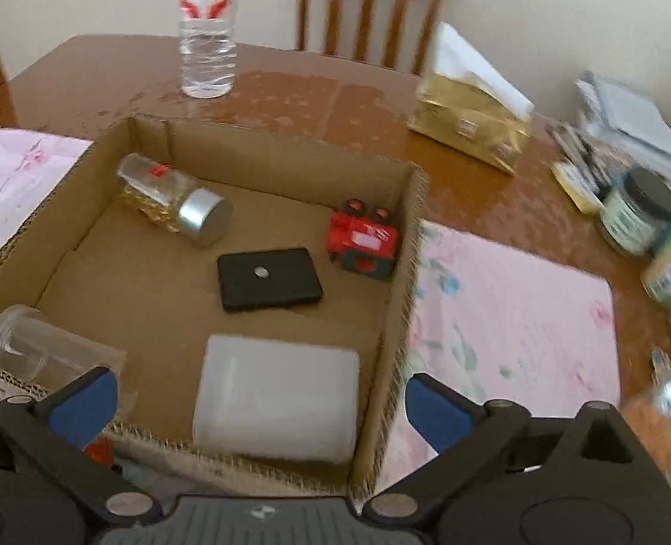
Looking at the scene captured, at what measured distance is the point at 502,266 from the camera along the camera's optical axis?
1.247 feet

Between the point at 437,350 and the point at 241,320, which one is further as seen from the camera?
the point at 437,350

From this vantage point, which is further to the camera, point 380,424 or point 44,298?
point 44,298

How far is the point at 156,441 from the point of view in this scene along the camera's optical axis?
17.4cm

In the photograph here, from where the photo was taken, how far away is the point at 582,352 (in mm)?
336

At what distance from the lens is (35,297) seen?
26.9 centimetres

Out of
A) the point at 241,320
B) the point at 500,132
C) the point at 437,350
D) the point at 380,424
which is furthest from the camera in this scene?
the point at 500,132

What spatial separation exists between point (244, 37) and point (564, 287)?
119.1cm

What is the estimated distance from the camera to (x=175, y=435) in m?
0.237

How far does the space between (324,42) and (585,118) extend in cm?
74.9

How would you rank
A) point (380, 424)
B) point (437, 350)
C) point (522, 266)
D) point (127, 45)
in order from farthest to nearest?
point (127, 45) > point (522, 266) > point (437, 350) > point (380, 424)

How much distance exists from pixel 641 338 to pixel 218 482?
39.2 centimetres

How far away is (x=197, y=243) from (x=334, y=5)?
39.23 inches

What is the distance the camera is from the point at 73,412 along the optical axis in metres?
0.094

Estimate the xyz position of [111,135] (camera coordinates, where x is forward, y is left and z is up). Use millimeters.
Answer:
(318, 178, 113)

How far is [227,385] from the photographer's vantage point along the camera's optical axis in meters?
0.220

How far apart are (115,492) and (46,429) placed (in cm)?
2.9

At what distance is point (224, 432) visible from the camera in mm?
206

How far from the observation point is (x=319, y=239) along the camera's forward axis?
355mm

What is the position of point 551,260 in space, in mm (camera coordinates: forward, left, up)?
(400, -211, 11)

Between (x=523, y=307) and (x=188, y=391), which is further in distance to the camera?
(x=523, y=307)

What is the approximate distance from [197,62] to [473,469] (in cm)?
50.3

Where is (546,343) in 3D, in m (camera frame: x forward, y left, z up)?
(0.336, -0.174, -0.057)
